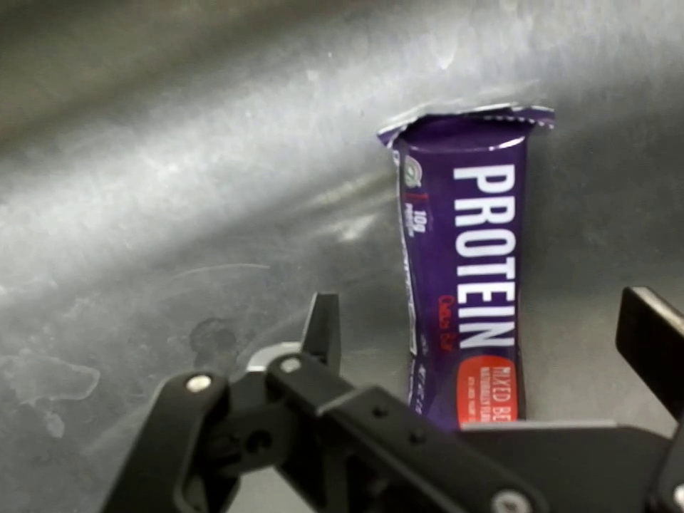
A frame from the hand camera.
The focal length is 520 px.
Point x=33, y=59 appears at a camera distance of 0.162 m.
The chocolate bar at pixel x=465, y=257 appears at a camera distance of 0.153 m.
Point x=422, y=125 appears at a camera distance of 0.146 m.
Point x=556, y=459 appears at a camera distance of 0.084 m.
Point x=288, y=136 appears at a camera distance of 0.166 m.
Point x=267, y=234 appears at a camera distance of 0.177 m.
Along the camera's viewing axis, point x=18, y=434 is 0.211 m out.
